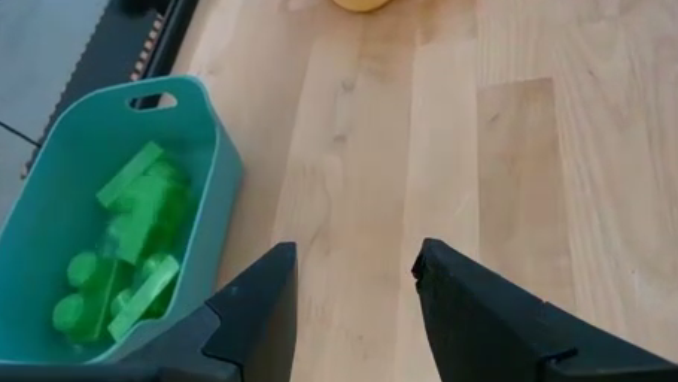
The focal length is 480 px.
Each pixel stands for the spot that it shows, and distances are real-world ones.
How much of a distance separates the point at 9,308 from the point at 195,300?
13.0cm

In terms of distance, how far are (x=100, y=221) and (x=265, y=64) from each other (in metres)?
0.196

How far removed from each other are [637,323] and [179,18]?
0.479 metres

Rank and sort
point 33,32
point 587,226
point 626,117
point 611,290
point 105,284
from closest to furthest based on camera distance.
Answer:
point 611,290 < point 587,226 < point 626,117 < point 105,284 < point 33,32

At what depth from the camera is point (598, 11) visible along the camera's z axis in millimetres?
340

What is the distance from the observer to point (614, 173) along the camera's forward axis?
280 millimetres

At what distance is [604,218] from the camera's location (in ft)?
0.886

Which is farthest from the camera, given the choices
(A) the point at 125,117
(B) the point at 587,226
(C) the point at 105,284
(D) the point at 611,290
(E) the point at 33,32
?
(E) the point at 33,32

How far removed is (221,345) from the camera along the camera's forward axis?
0.205 feet

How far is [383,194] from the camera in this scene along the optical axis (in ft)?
1.068

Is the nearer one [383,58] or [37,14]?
[383,58]

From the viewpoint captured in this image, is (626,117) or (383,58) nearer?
(626,117)

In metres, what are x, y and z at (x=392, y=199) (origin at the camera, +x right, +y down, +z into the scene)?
(0.035, 0.005, 0.321)

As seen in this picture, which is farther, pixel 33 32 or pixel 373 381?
pixel 33 32

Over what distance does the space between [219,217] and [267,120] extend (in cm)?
10.3

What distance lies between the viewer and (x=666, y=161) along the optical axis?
0.898 feet

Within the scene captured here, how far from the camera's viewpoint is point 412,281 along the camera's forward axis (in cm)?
28.9

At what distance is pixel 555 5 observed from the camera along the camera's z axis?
1.165ft

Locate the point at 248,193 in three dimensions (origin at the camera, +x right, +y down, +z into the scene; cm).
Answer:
(-7.0, 0.2, 36.7)

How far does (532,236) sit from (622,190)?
5.4 centimetres

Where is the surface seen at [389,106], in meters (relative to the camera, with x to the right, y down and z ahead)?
(0.037, -0.063, 0.362)

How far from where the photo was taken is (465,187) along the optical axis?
0.307 meters

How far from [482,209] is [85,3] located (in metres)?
2.812
